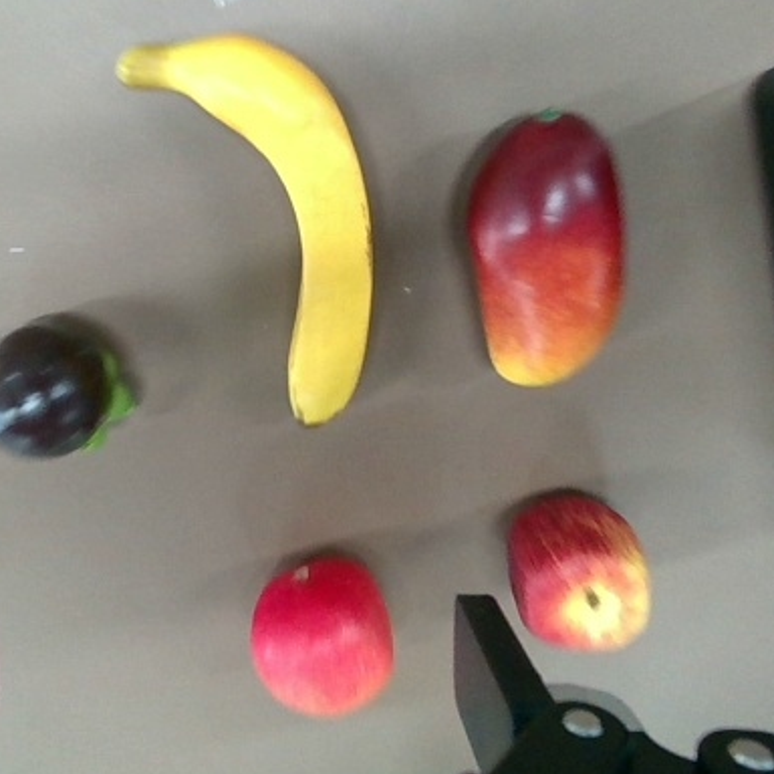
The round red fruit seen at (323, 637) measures 3 inches across.
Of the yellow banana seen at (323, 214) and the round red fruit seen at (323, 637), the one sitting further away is the round red fruit.
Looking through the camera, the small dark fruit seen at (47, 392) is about 14 inches away.
